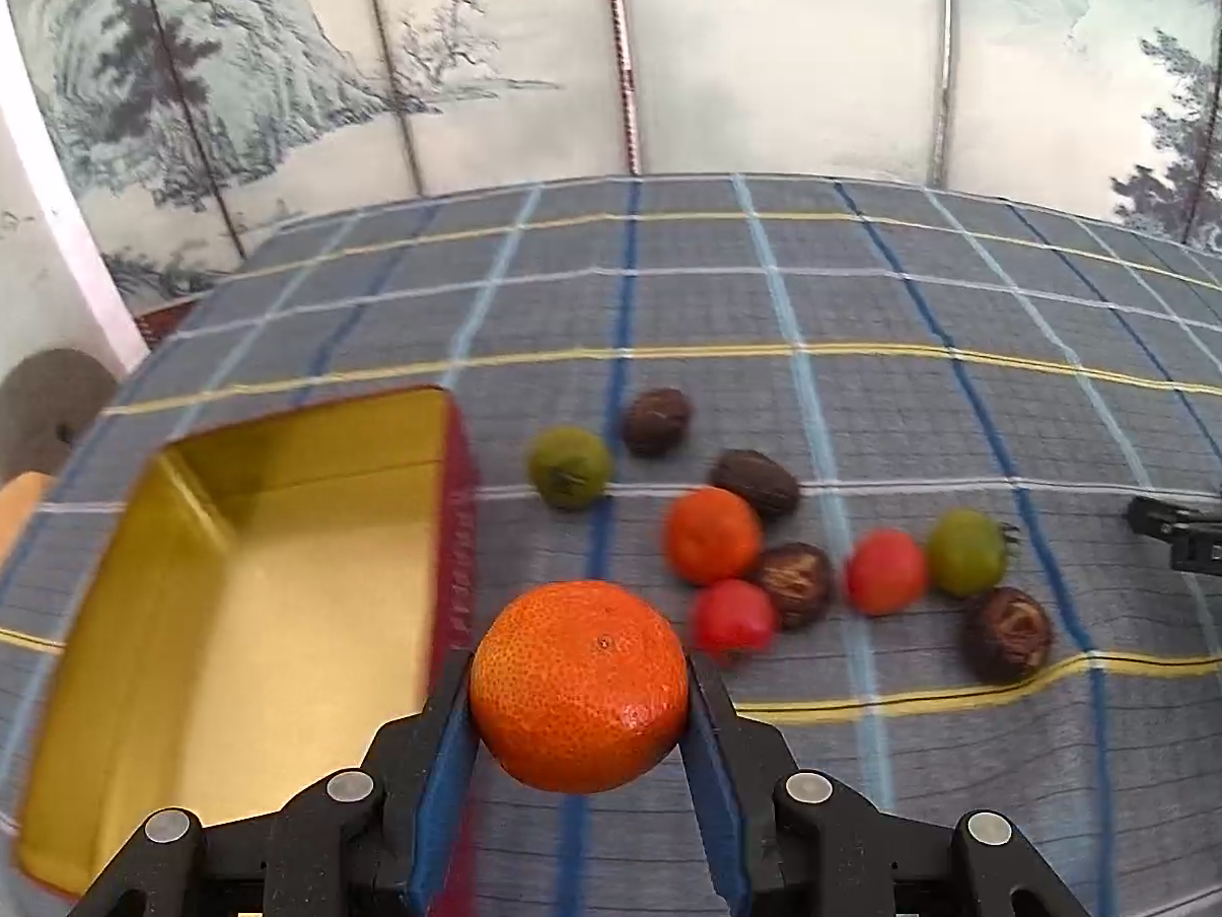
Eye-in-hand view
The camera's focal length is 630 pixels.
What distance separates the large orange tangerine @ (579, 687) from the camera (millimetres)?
99 mm

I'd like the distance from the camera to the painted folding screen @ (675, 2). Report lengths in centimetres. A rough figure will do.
66 cm

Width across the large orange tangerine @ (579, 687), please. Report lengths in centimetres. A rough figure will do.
4 cm

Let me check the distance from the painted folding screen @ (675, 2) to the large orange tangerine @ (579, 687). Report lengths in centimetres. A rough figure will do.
94 cm

